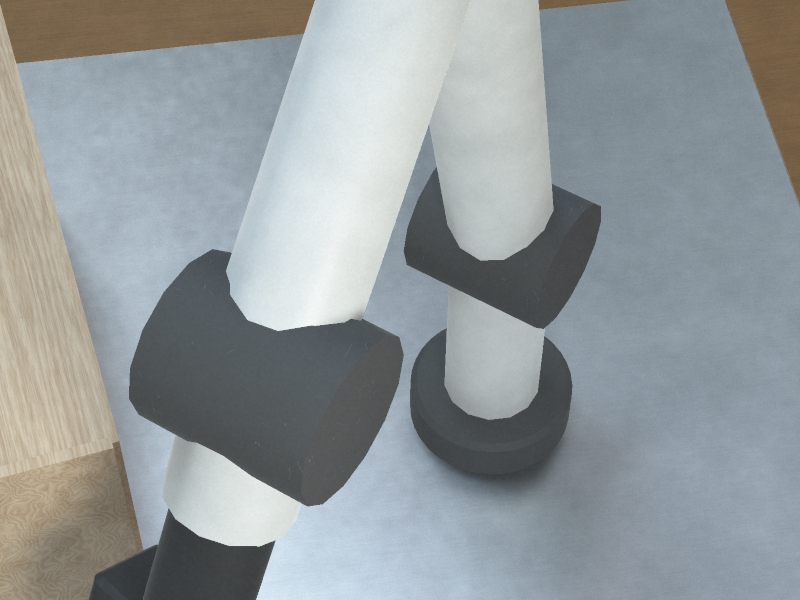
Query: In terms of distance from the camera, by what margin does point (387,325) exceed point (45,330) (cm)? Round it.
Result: 34 cm
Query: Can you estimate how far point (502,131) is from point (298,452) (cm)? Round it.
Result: 24 cm
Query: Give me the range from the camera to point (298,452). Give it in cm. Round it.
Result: 74 cm
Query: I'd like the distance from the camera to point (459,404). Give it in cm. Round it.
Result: 117 cm
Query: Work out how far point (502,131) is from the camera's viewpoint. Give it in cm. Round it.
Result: 91 cm
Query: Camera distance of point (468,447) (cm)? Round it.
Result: 116 cm
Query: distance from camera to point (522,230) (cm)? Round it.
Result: 100 cm
